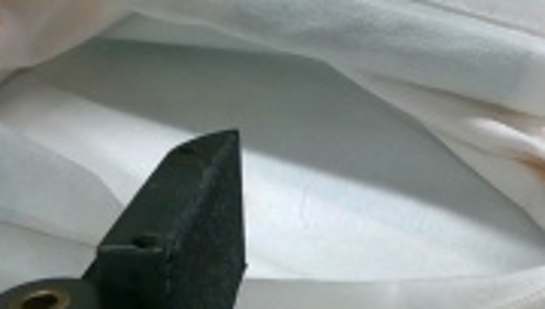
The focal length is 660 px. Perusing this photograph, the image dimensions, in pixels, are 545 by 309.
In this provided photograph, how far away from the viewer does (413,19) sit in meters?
0.205

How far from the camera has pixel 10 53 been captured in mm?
273

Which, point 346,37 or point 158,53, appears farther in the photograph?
point 158,53

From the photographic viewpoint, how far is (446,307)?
0.532ft

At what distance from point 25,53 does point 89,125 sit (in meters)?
0.040

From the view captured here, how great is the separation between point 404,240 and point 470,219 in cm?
2.4

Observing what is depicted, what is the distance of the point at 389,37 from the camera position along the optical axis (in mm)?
207

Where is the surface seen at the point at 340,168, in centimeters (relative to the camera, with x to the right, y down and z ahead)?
(2.6, 0.5, 23.9)

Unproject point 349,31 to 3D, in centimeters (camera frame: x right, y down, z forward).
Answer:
(2.6, -4.0, 21.3)

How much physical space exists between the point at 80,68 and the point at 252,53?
0.074 meters

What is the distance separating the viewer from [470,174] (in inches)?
9.08

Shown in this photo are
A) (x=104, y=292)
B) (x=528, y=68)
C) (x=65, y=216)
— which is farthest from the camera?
(x=65, y=216)

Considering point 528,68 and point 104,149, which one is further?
point 104,149

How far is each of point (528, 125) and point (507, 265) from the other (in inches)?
1.79

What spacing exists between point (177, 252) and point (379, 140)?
0.595 feet

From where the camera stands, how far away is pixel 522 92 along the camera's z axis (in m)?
0.194

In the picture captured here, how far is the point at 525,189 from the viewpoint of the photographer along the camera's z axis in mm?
211

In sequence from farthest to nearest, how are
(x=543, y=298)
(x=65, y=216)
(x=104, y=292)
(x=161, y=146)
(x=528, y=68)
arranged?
1. (x=161, y=146)
2. (x=65, y=216)
3. (x=528, y=68)
4. (x=543, y=298)
5. (x=104, y=292)

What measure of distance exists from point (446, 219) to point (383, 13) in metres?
0.072

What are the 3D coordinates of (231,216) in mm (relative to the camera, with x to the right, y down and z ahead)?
(-6, 9, 98)

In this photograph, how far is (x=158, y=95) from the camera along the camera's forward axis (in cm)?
27.7

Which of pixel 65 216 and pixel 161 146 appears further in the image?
pixel 161 146

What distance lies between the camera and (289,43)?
22.6cm
